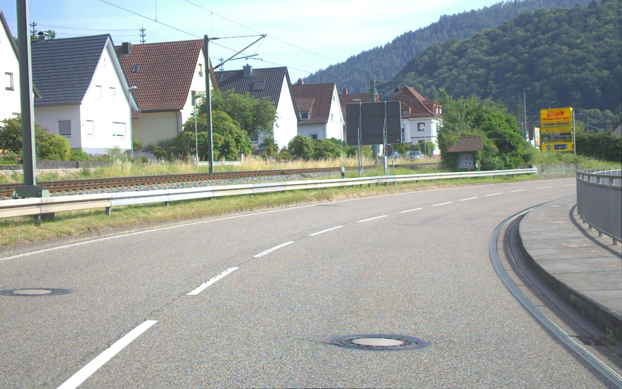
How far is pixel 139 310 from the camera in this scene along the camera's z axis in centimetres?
1151

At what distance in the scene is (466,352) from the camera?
935cm

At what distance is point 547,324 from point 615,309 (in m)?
0.71

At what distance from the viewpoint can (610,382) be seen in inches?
319

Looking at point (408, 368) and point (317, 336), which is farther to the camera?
point (317, 336)

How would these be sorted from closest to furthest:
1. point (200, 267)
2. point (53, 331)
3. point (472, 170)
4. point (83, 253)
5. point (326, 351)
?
point (326, 351) → point (53, 331) → point (200, 267) → point (83, 253) → point (472, 170)

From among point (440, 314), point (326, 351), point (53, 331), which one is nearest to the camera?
point (326, 351)

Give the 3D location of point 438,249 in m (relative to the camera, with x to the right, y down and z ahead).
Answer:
(2.44, 1.10, 20.90)

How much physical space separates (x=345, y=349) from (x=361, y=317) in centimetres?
216

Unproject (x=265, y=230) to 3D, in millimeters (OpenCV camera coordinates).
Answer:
(-994, 914, 25248)

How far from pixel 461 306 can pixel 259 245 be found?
29.5 ft

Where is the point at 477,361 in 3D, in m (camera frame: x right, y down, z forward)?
(1.35, 1.35, 8.86)

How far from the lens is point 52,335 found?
979cm

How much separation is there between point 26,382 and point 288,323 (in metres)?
3.64

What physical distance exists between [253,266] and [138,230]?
801 cm

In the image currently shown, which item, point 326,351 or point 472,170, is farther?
point 472,170

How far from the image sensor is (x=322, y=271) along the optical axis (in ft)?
53.6

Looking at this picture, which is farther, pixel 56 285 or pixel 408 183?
pixel 408 183

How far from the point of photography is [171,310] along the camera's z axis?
1149 centimetres

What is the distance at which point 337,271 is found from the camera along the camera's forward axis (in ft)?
53.8

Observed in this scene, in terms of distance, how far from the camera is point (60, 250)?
18833mm

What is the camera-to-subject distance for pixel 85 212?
24482 millimetres

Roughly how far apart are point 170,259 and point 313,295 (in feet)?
15.8
